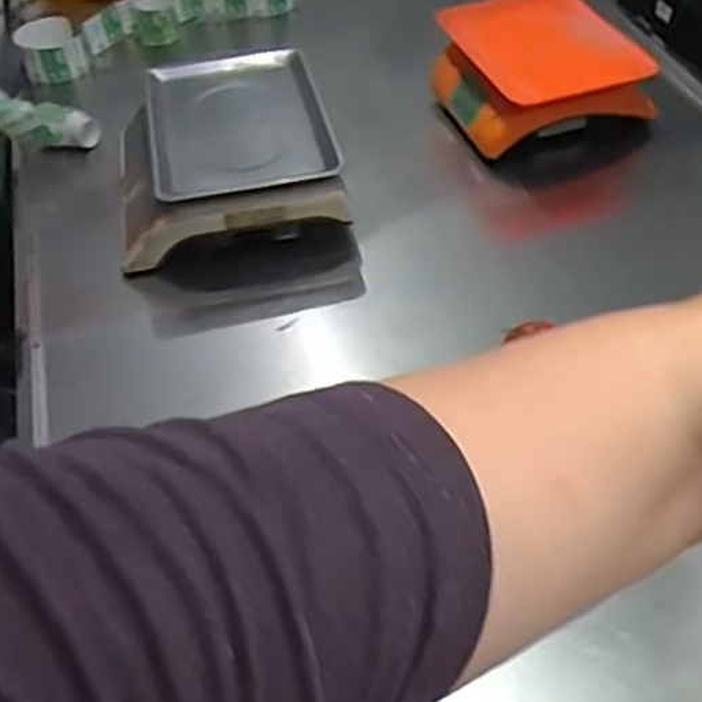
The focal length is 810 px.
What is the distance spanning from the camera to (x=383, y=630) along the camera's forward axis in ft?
0.67

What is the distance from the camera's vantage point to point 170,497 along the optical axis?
0.648 ft

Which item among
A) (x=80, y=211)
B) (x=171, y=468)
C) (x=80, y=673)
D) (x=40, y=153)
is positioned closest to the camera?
(x=80, y=673)

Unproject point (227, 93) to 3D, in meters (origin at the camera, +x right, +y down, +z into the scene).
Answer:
(-0.172, -0.359, 1.134)

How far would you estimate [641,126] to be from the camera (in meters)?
1.22

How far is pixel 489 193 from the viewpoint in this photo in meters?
1.30

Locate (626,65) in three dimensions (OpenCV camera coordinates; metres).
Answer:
(0.376, -0.391, 1.108)

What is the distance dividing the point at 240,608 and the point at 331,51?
1.74 m

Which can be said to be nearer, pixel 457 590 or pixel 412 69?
pixel 457 590

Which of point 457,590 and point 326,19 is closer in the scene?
point 457,590

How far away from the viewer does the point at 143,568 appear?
0.18 metres

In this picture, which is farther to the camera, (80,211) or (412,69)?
(412,69)

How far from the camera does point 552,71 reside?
1117mm

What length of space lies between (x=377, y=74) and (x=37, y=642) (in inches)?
70.76

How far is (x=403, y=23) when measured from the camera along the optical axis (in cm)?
173.7

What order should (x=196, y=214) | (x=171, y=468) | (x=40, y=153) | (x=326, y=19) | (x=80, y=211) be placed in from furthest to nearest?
(x=326, y=19), (x=80, y=211), (x=40, y=153), (x=196, y=214), (x=171, y=468)

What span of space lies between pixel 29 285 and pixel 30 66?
39.2 cm

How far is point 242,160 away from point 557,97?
17.35 inches

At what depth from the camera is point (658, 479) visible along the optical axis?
253mm

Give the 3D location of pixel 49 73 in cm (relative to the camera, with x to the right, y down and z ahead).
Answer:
(-48.9, -45.2, 132.3)

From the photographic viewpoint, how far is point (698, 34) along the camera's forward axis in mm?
1955

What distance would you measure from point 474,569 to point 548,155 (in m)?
1.13

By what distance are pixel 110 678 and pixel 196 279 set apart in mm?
939
